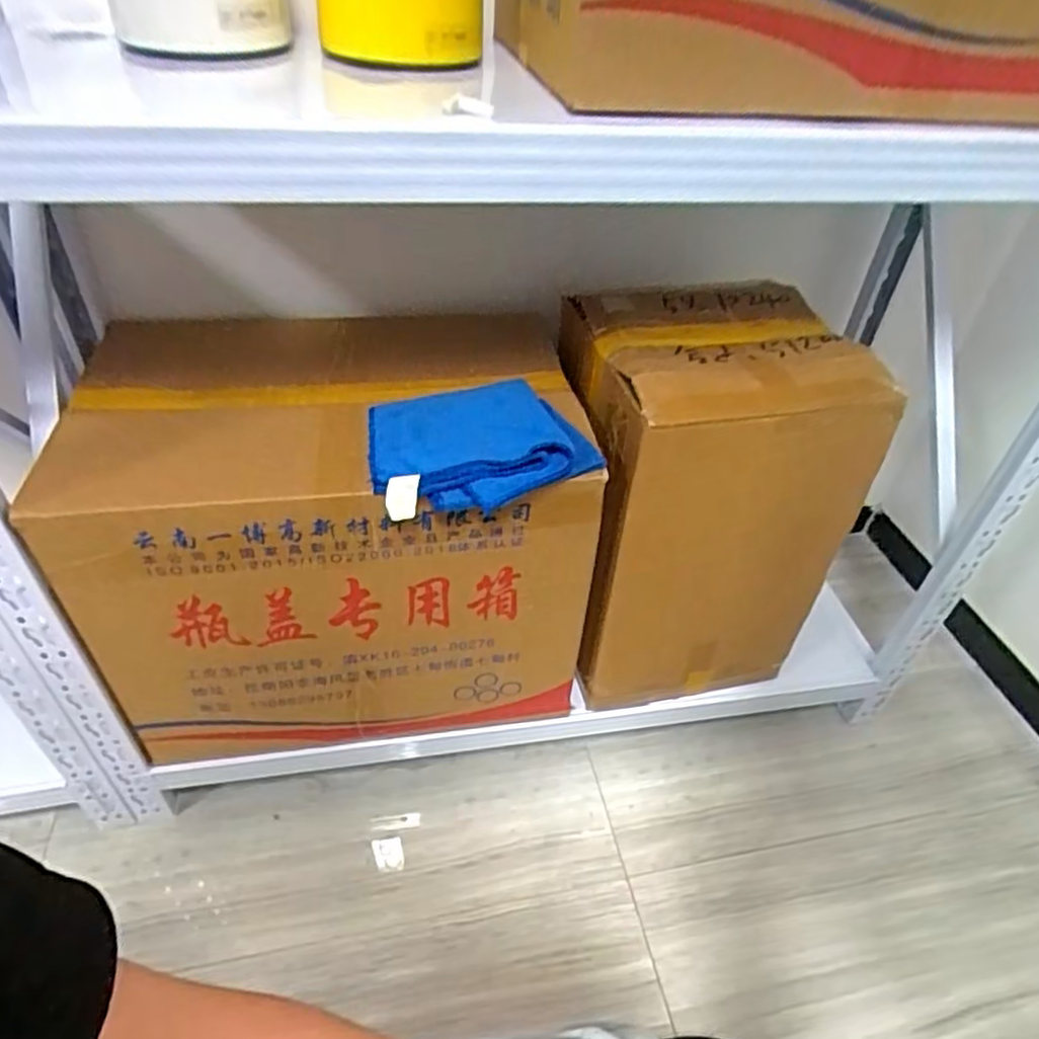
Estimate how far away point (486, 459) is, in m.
0.723
